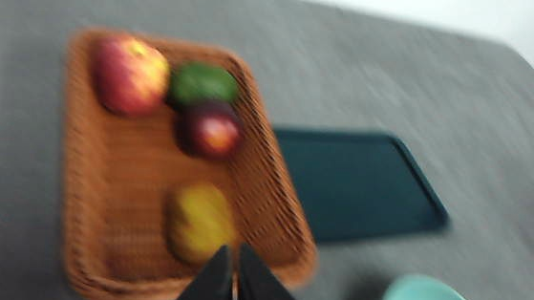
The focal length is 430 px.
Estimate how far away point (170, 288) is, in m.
0.299
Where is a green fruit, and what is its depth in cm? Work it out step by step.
Position in the image: (197, 81)
Opposite edges: (170, 84), (236, 84)
Span in pixels = 236 - 170 = 66 px
Physical span ≈ 7.1 cm
Distance from the camera = focal length × physical span / span in pixels = 430 × 7.1 / 66 = 46.3 cm
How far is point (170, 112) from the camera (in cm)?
48.1
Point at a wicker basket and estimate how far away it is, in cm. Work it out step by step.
Position in the image: (123, 161)
Opposite edges: (65, 167), (285, 167)
Span in pixels = 285 - 65 = 220 px
Physical span ≈ 19.5 cm
Distance from the camera = focal length × physical span / span in pixels = 430 × 19.5 / 220 = 38.1 cm
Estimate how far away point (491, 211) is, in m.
0.603
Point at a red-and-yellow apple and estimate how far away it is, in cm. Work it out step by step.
Position in the image: (131, 71)
Opposite edges: (131, 36), (131, 115)
Span in pixels = 115 - 36 = 79 px
Physical span ≈ 7.8 cm
Distance from the camera = focal length × physical span / span in pixels = 430 × 7.8 / 79 = 42.5 cm
